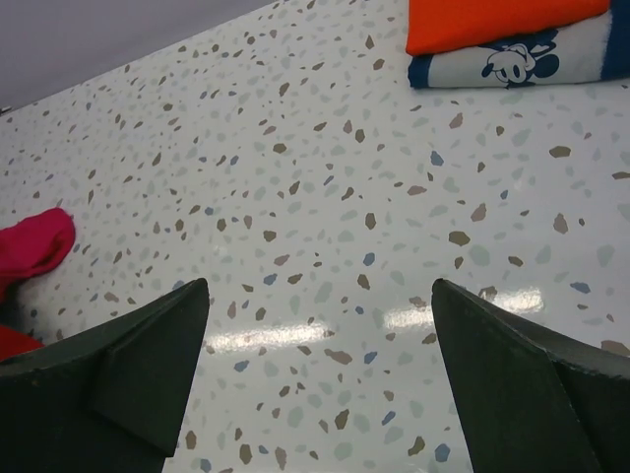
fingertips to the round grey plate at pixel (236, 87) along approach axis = Can't see any round grey plate
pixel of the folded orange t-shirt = (492, 20)
